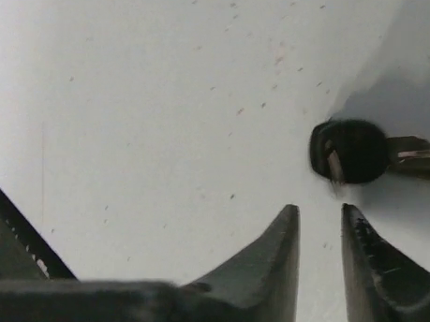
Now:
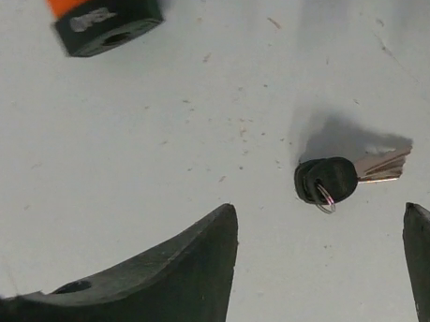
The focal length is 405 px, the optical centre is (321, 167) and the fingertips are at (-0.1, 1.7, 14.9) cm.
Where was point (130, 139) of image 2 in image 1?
[170, 33]
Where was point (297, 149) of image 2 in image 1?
[333, 102]
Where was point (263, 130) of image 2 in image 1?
[302, 65]
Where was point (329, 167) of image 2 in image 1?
[349, 132]
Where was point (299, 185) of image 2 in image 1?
[311, 148]
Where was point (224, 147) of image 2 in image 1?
[254, 73]
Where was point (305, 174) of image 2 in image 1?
[318, 134]
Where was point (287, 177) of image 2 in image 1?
[309, 134]
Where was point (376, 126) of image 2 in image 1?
out of view
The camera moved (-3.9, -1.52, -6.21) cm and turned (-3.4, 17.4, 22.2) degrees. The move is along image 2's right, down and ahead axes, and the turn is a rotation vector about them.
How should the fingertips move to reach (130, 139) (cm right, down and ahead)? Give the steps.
Same point in image 1: (170, 33)
Lens distortion: small
Without the rotation = (170, 33) rotated by (3.4, -17.4, -22.2) degrees = (-54, 85)
Shift in x = -54 - 130 = -184 px
Pixels from centre = -54 - 321 = -375 px
Depth = (focal length · move right - pixels from centre · move ahead) / shift = (405 · (-3.9) - (-375) · (-6.21)) / (-184) = (-1579.5 - 2328.75) / (-184) = -3908.25 / (-184) = 21.2 cm
Right of the camera = (x - centre x) · depth / focal length = (130 - 321) · 21.2 / 405 = -10.0 cm
Down from the camera = (y - centre y) · depth / focal length = (139 - 167) · 21.2 / 405 = -1.5 cm
Offset = (right, down, depth) - fingertips = (-10.0, -1.5, 21.2) - (-0.1, 1.7, 14.9) = (-9.9, -3.2, 6.3) cm
If I closed now, would that point be between the fingertips? no
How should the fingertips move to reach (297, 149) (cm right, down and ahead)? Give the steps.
Same point in image 1: (333, 102)
Lens distortion: small
Without the rotation = (333, 102) rotated by (3.4, -17.4, -22.2) degrees = (177, 99)
Shift in x = 177 - 297 = -120 px
Pixels from centre = 177 - 321 = -144 px
Depth = (focal length · move right - pixels from centre · move ahead) / shift = (405 · (-3.9) - (-144) · (-6.21)) / (-120) = (-1579.5 - 894.24) / (-120) = -2473.74 / (-120) = 20.6 cm
Right of the camera = (x - centre x) · depth / focal length = (297 - 321) · 20.6 / 405 = -1.2 cm
Down from the camera = (y - centre y) · depth / focal length = (149 - 167) · 20.6 / 405 = -0.9 cm
Offset = (right, down, depth) - fingertips = (-1.2, -0.9, 20.6) - (-0.1, 1.7, 14.9) = (-1.1, -2.6, 5.7) cm
If I closed now, would that point be between the fingertips? no
